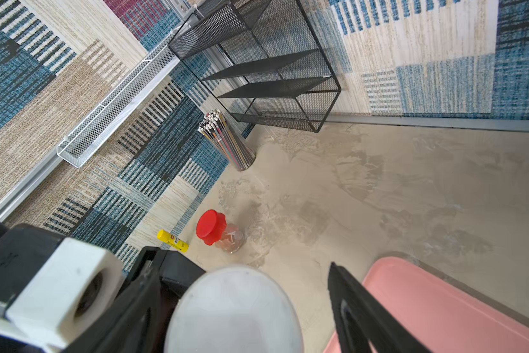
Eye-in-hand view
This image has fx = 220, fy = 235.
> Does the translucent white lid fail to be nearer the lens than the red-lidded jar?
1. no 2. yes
1
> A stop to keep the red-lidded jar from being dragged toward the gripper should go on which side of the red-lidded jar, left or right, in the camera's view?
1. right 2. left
1
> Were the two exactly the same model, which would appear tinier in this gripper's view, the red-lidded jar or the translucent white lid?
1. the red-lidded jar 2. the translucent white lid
1
